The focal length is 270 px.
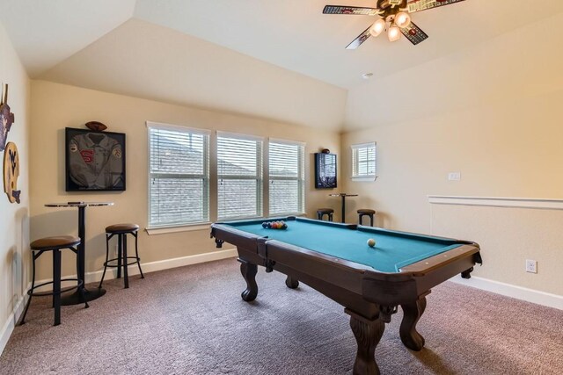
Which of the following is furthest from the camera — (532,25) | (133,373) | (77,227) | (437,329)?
(77,227)

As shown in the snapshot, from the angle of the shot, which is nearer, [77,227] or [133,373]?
[133,373]

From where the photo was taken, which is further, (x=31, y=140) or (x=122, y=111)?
(x=122, y=111)

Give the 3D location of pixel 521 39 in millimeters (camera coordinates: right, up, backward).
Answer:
(2622, 1616, -2922)

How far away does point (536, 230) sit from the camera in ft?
9.77

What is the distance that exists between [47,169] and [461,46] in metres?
5.16

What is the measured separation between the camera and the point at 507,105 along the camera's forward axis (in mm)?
3508

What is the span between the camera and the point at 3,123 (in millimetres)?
2049

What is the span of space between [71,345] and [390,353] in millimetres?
2440

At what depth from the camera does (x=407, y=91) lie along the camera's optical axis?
422 centimetres

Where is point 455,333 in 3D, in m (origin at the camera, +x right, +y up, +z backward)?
(1.47, -1.24, -2.26)

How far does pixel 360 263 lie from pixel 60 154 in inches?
143

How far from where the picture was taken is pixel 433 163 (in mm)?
4309

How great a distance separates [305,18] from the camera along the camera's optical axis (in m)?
2.79

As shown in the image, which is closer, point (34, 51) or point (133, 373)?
point (133, 373)

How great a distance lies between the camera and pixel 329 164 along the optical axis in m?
5.68

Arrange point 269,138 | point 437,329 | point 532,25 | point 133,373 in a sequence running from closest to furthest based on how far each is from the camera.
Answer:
point 133,373, point 437,329, point 532,25, point 269,138

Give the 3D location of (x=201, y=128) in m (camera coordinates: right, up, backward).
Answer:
(-1.26, 0.93, -4.22)

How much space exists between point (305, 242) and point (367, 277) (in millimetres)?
827

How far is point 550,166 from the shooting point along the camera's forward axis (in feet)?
10.5

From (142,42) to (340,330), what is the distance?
366 cm

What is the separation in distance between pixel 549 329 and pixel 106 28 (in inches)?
201

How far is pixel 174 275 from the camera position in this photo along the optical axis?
144 inches
